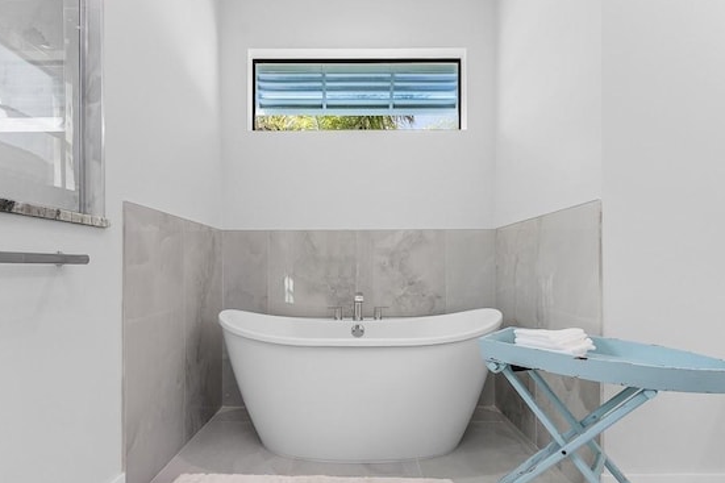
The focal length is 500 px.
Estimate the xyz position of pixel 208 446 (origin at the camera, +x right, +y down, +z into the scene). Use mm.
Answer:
(-761, 1014, 2410)

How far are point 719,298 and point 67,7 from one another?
2.49 meters

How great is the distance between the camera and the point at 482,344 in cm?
176

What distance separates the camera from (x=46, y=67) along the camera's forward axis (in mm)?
1463

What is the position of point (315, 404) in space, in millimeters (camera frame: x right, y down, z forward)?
(-208, 716, 2157)

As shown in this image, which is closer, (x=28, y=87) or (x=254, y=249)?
(x=28, y=87)

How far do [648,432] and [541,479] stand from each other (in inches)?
18.6

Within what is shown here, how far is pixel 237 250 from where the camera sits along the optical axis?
3.16 m

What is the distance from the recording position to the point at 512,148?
9.49 feet

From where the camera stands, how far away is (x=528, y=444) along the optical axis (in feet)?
8.18

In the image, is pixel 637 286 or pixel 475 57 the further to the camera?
pixel 475 57

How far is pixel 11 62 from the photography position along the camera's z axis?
51.0 inches

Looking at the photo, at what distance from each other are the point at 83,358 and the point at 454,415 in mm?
1559

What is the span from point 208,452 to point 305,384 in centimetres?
66

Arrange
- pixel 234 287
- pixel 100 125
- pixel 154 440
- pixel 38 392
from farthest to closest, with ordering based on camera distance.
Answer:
1. pixel 234 287
2. pixel 154 440
3. pixel 100 125
4. pixel 38 392

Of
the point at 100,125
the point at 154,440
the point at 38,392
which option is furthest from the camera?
the point at 154,440

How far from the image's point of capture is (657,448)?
1.86 m

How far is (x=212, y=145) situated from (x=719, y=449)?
283 cm

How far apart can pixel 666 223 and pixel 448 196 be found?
148cm

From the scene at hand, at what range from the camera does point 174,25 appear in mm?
2336

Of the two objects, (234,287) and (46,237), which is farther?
(234,287)

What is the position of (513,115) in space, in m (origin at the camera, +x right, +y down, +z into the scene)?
(0.86, -0.72, 2.87)

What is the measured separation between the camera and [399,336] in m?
2.98
